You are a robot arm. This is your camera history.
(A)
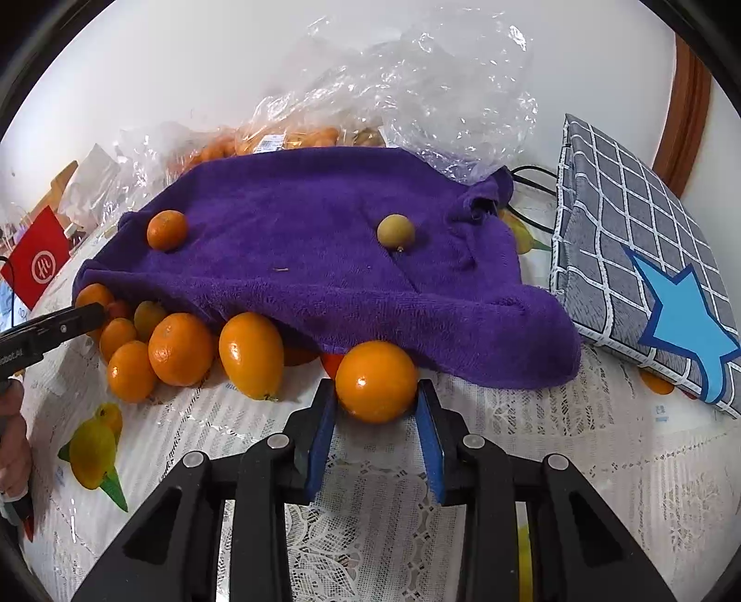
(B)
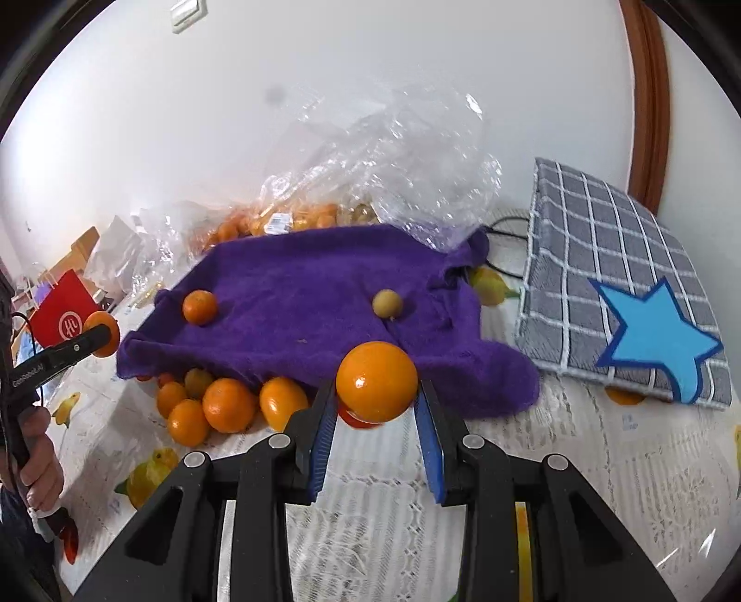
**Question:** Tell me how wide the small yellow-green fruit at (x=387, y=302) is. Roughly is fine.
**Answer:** 1 inch

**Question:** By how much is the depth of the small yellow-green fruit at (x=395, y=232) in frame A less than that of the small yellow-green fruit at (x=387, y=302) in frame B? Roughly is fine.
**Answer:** 2 inches

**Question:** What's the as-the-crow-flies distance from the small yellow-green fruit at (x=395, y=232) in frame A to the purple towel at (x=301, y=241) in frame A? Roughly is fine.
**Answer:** 3 inches

